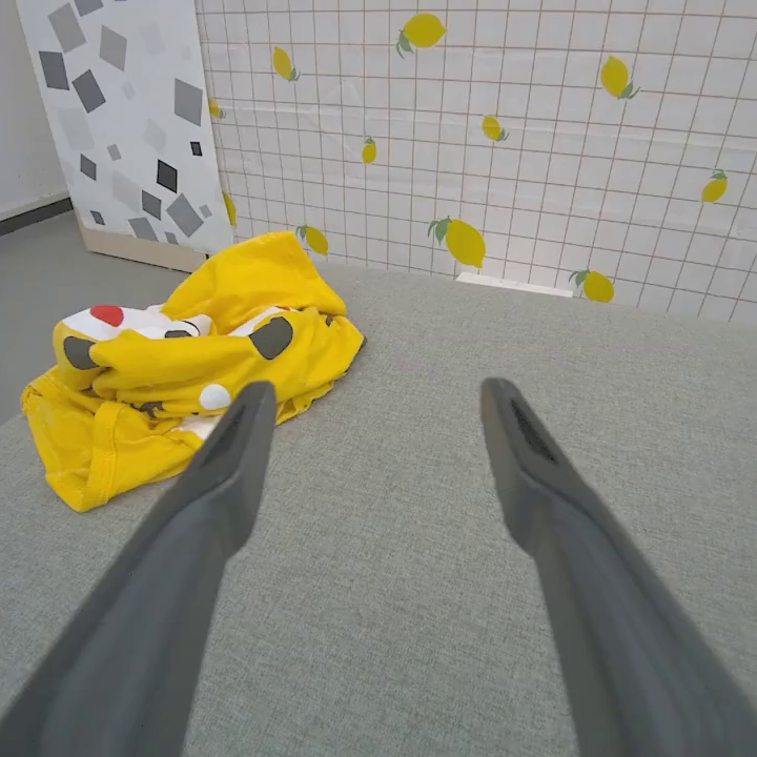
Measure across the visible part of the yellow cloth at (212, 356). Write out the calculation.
Actual span ≈ 23.0 cm
Edge pixels: (33, 433), (341, 301)
Apparent span = √((341 - 33)² + (433 - 301)²) = 335 px
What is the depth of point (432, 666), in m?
0.207
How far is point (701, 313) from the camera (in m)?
0.878
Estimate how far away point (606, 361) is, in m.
0.372
